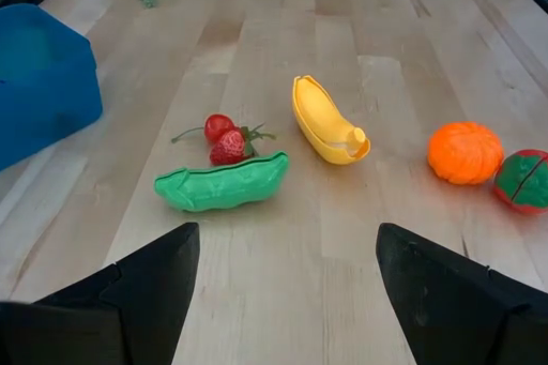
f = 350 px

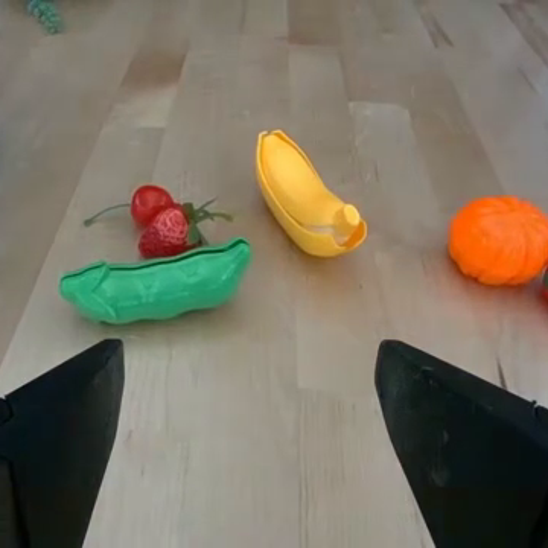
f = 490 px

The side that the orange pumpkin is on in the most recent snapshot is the right.
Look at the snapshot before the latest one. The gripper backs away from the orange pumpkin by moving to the left.
